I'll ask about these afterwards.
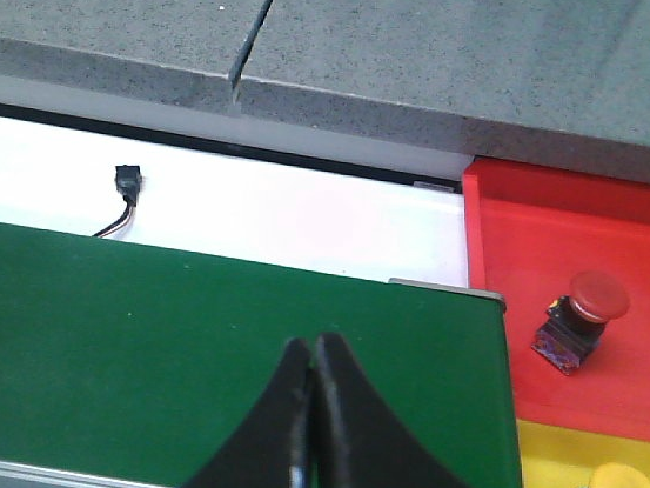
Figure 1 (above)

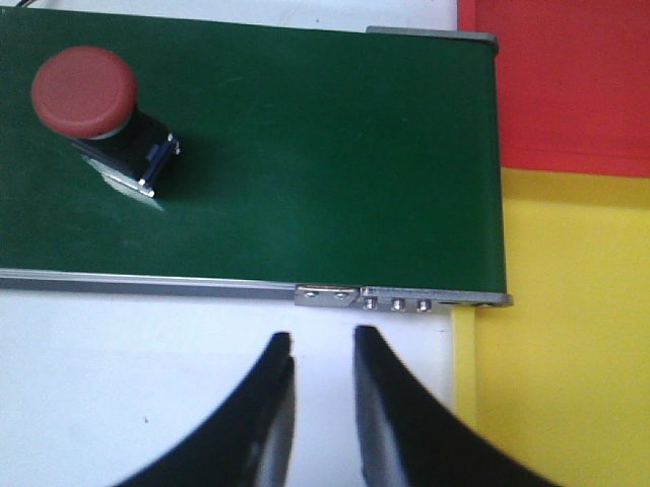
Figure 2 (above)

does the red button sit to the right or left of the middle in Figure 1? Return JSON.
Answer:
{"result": "right"}
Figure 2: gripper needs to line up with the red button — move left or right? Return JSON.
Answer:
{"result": "left"}
